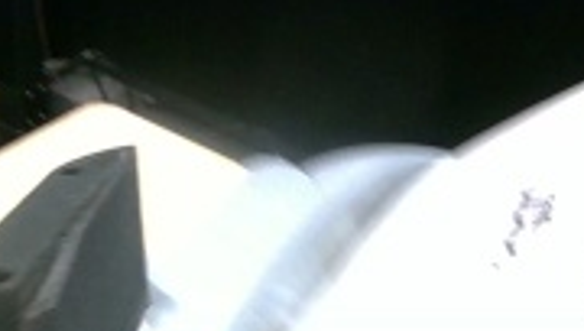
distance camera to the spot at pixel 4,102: 1.68 metres
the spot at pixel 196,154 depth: 0.65 metres
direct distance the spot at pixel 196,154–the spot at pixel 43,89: 1.17 metres
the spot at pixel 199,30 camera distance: 1.35 metres
